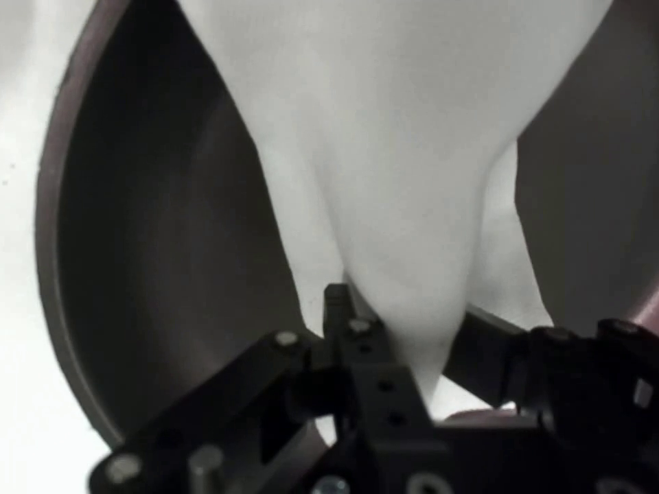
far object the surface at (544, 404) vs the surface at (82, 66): the surface at (82, 66)
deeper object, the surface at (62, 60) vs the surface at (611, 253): the surface at (611, 253)
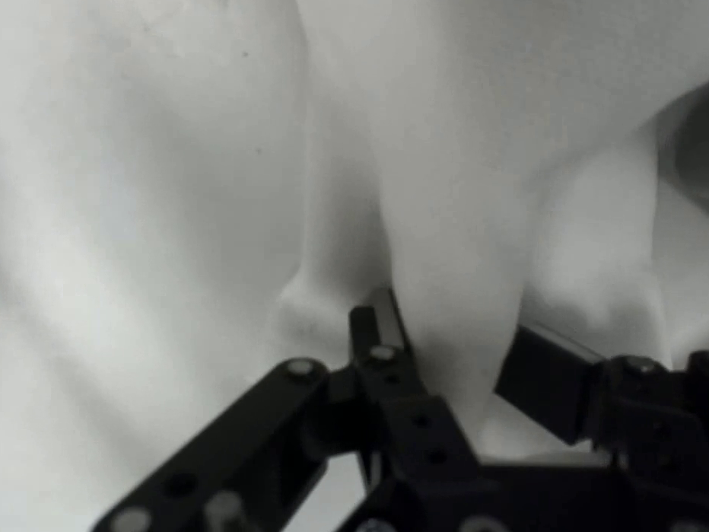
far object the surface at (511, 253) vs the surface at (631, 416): the surface at (511, 253)
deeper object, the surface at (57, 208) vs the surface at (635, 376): the surface at (57, 208)
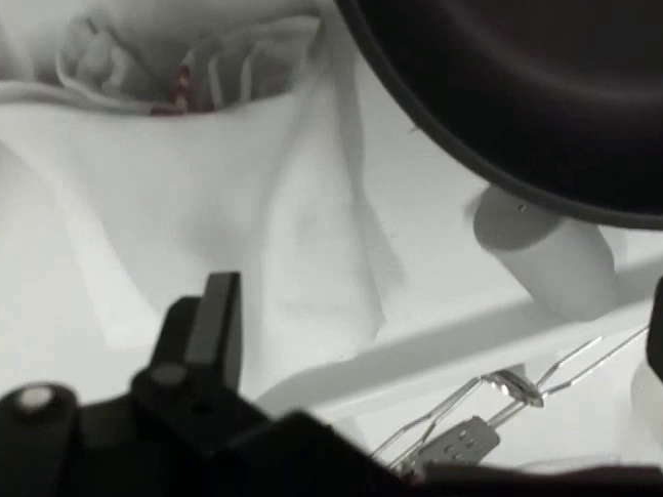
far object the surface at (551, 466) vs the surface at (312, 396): the surface at (551, 466)
